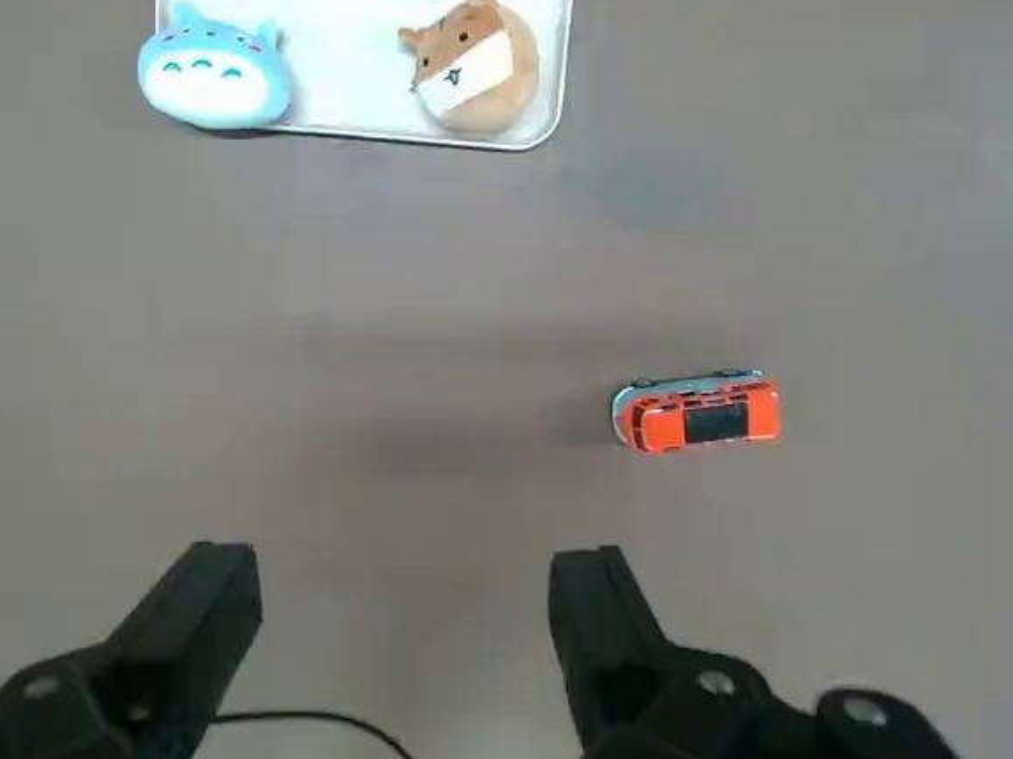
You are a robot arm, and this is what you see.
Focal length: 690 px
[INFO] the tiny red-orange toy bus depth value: 52.2 cm
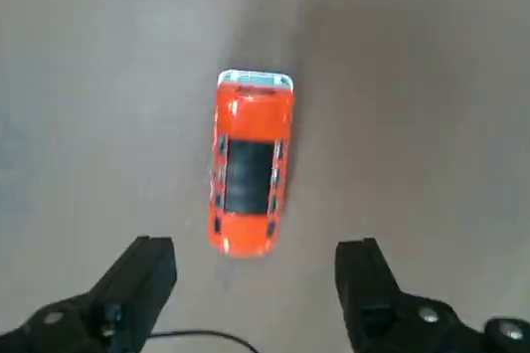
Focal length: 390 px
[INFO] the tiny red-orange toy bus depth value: 23.0 cm
